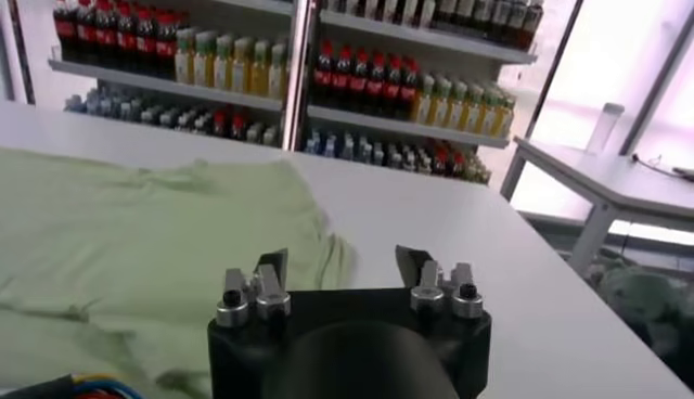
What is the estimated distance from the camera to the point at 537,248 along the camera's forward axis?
1.820ft

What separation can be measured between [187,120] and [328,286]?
1.379 meters

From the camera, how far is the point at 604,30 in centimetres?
191.0

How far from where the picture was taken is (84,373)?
0.246 m

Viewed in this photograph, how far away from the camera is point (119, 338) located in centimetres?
27.4

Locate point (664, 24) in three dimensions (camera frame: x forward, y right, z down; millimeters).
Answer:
(1911, 1672, -957)

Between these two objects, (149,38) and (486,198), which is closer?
(486,198)

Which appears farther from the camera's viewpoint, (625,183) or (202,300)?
(625,183)

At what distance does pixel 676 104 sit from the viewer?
2097 mm

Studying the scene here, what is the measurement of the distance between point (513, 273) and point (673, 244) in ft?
9.796

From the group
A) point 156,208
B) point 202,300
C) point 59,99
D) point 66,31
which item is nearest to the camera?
point 202,300

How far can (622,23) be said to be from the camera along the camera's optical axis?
189.7cm

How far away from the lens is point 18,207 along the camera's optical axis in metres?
0.390

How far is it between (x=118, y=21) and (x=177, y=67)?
25.0 centimetres

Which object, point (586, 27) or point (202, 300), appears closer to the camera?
point (202, 300)

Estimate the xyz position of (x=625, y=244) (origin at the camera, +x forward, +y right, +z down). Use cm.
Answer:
(247.2, 190.0, 28.3)

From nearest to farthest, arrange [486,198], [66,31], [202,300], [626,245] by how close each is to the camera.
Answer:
[202,300], [486,198], [66,31], [626,245]

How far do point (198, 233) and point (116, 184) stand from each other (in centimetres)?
16.0

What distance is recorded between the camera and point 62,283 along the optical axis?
0.312 metres

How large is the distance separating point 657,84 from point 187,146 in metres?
2.539

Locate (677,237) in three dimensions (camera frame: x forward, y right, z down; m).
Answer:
(2.561, 2.341, 0.246)

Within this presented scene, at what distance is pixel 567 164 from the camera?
110.0 cm

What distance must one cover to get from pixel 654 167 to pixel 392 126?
0.977m
